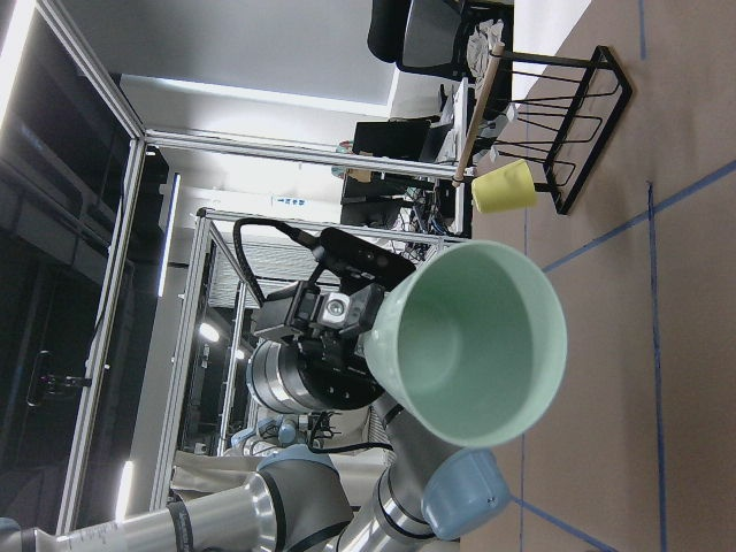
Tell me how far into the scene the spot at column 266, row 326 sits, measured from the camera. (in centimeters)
That's 31.9 cm.
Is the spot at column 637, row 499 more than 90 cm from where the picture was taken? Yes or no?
No.
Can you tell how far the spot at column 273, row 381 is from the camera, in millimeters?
The camera is 413 mm from the spot at column 273, row 381.
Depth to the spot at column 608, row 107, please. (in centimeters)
Maybe 75.3 cm.
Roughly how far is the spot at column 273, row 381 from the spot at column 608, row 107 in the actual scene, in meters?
It comes to 0.624 m.
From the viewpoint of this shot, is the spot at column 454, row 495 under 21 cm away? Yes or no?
No.
